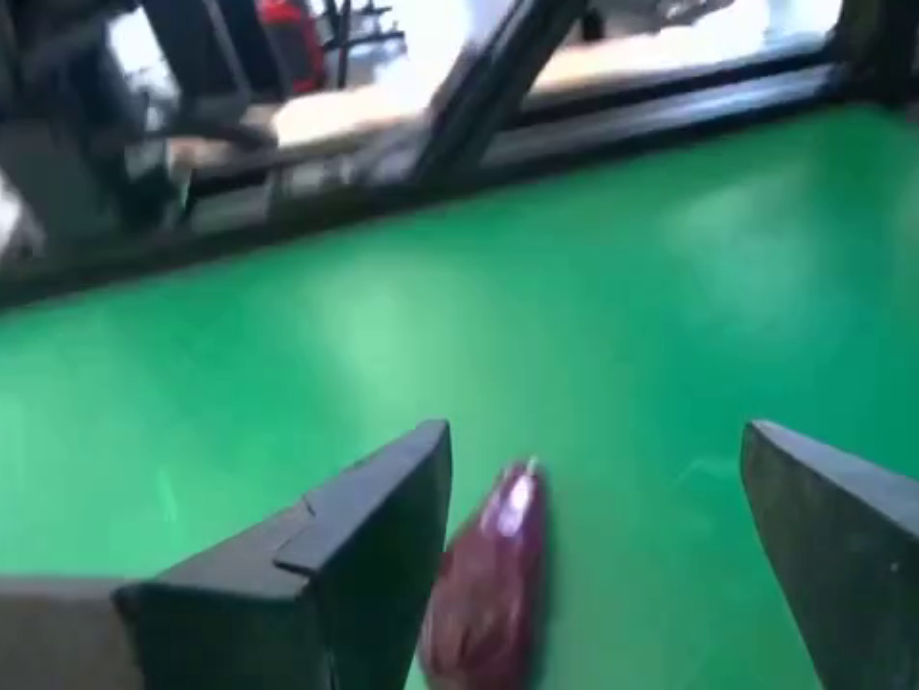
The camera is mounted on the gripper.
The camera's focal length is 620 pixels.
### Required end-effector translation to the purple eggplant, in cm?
2.2 cm left, then 3.3 cm down, then 0.1 cm forward

